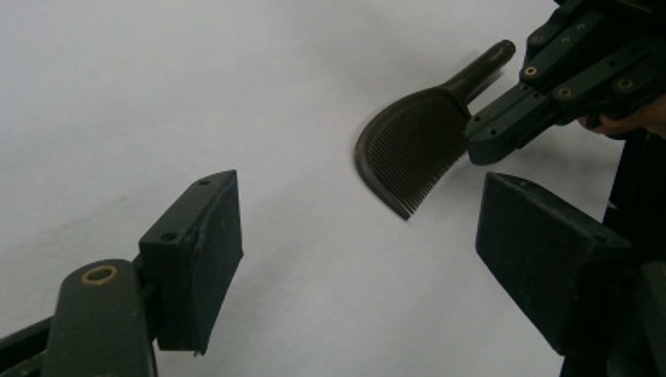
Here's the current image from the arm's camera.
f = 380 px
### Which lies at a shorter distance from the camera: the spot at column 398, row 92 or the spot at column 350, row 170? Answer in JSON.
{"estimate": "spot at column 350, row 170"}

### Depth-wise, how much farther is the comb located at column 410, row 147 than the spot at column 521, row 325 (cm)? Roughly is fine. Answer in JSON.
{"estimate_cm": 3}

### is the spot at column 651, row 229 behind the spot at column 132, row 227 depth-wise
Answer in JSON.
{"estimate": true}

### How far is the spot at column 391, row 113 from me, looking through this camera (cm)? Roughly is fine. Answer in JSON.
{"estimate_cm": 23}

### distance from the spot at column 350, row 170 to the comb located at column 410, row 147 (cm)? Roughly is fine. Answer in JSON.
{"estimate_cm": 5}

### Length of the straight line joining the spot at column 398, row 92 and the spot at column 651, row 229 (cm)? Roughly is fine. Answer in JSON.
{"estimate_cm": 23}

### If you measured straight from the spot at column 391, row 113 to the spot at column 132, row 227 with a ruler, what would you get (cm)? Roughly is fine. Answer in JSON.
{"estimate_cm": 16}

